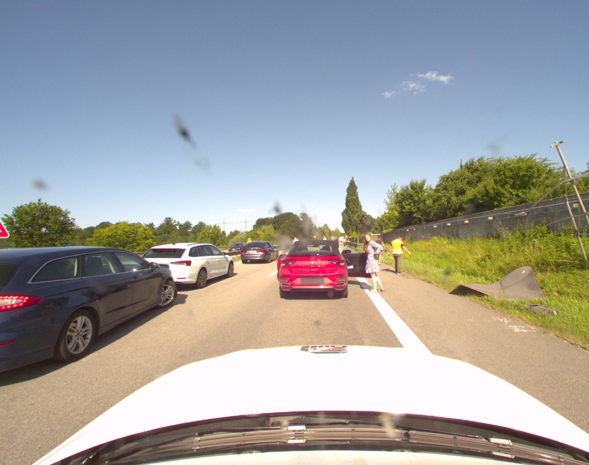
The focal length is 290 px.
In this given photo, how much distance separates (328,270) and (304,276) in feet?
2.04

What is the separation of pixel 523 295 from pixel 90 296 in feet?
27.4

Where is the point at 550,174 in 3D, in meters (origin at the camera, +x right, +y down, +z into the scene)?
(13.52, -3.02, 13.81)

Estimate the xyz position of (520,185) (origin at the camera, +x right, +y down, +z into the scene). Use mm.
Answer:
(12275, -2517, 14378)

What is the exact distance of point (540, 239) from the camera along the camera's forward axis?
31.9 ft

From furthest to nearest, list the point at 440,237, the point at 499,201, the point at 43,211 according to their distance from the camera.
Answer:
the point at 43,211 > the point at 440,237 > the point at 499,201

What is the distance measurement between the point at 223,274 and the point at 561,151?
1142 cm

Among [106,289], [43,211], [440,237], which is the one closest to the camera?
[106,289]

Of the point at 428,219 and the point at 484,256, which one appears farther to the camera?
the point at 428,219

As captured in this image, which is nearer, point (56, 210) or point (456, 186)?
point (456, 186)

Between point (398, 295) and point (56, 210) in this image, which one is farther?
point (56, 210)

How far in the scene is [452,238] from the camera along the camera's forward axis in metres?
17.2

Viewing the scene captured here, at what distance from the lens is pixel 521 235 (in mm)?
10810

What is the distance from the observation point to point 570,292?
6.49 meters

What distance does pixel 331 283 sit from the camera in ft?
22.3

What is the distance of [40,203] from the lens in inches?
1315

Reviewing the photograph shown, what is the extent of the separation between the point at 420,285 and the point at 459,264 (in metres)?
5.50

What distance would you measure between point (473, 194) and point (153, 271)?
1832cm

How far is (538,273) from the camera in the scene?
838 cm

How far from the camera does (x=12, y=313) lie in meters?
3.26

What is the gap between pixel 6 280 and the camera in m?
3.30

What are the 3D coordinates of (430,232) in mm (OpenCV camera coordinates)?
(11438, -21, 22751)

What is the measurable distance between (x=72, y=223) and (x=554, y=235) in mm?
43228
